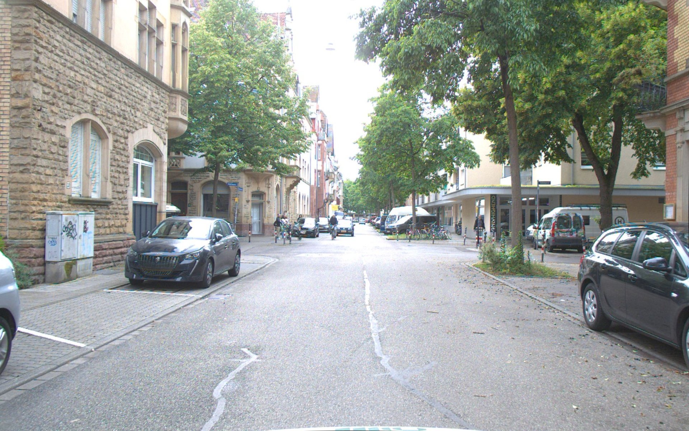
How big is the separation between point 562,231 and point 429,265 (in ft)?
36.6

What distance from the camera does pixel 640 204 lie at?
37205 millimetres

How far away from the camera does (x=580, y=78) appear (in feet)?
81.6

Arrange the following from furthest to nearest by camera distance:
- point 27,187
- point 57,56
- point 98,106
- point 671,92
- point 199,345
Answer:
1. point 671,92
2. point 98,106
3. point 57,56
4. point 27,187
5. point 199,345

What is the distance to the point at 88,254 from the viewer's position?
12956 mm

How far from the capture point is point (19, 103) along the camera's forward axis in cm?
1139

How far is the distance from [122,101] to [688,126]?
1497 cm

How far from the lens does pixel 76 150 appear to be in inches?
535

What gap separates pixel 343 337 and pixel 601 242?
414 centimetres

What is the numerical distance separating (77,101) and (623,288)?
38.8 ft

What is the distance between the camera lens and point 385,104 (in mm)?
41622

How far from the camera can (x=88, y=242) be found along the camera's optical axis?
12.9 meters

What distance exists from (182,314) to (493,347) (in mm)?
5030

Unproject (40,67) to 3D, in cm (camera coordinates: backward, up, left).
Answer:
(-1173, 279, 627)

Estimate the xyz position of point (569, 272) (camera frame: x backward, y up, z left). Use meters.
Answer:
(-15.63, -1.55, -5.92)

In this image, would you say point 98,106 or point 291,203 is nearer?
point 98,106

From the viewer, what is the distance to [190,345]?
6.93 m

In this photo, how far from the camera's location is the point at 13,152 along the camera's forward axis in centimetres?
1141

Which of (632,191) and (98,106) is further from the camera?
(632,191)

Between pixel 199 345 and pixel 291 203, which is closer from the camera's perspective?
pixel 199 345

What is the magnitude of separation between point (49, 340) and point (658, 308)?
23.3ft

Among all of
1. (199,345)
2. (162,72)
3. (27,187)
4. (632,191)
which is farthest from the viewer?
(632,191)

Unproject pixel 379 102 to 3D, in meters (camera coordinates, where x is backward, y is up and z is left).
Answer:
(-41.28, 7.44, -2.11)
